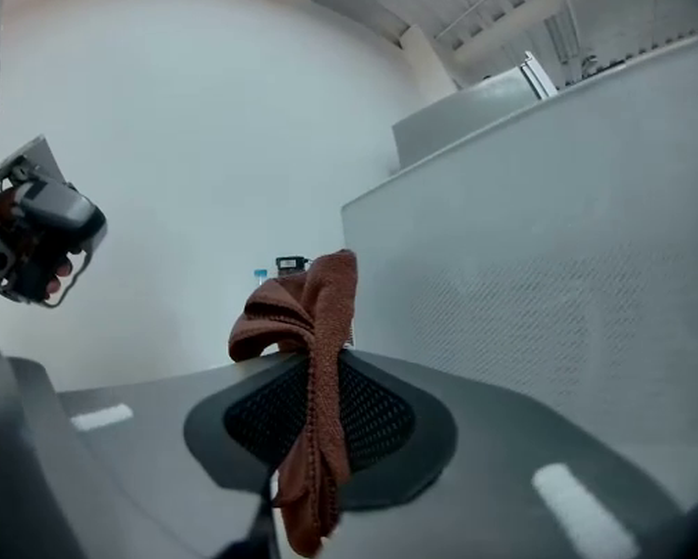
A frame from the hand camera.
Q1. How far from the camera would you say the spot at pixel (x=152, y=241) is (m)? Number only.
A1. 0.358

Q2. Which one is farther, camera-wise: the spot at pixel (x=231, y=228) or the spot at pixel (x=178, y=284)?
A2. spot at pixel (x=231, y=228)

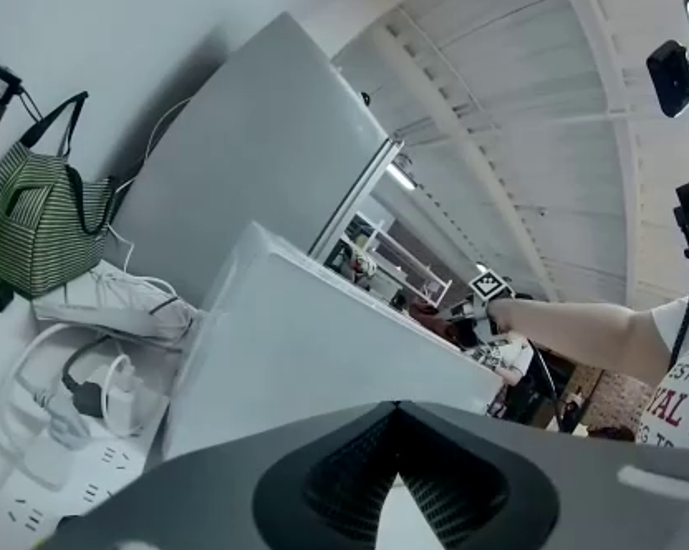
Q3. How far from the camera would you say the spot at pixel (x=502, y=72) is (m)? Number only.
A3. 1.357

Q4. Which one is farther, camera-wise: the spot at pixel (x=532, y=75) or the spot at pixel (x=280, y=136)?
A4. spot at pixel (x=532, y=75)

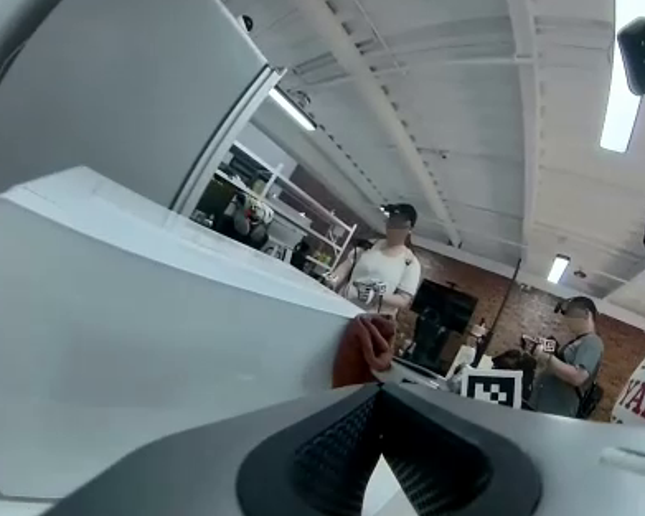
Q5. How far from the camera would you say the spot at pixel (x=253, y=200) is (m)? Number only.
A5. 2.020

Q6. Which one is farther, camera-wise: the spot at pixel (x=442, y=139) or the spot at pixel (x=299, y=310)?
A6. spot at pixel (x=442, y=139)

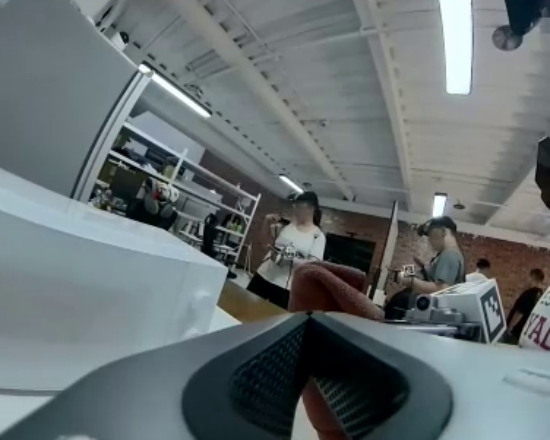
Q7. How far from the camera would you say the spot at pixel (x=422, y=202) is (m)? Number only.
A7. 4.133

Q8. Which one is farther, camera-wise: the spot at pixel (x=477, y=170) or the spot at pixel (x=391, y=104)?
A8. spot at pixel (x=477, y=170)

